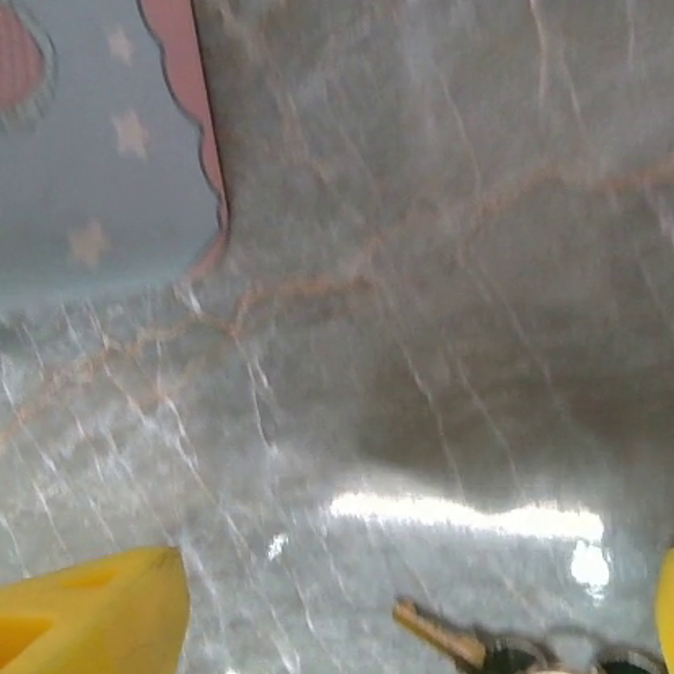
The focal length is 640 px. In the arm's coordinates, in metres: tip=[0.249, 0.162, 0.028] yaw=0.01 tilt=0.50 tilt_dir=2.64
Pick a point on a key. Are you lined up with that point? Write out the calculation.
Key: pixel (490, 661)
Going straight down, the gripper lands at: (459, 532)
Gap right in the picture ≈ 0.006 m
Gap up in the picture ≈ -0.024 m
Picture right, in the arm's axes = (cos(yaw), sin(yaw)) = (cos(0.01), sin(0.01)) = (1.000, 0.010)
Picture up, in the arm's axes = (-sin(yaw), cos(yaw)) = (-0.010, 1.000)
Move = gap right · picture right + gap up · picture up = 0.006 · (1.000, 0.010) + (-0.024) · (-0.010, 1.000) = (0.006, -0.024) m
Goal = tip + move = (0.249, 0.162) + (0.006, -0.024) = (0.255, 0.138) m
Distance to move = √(0.006² + (-0.024)²) = 0.025 m
Lined up (within 0.02 m)? 0.025 ≥ 0.02, so no
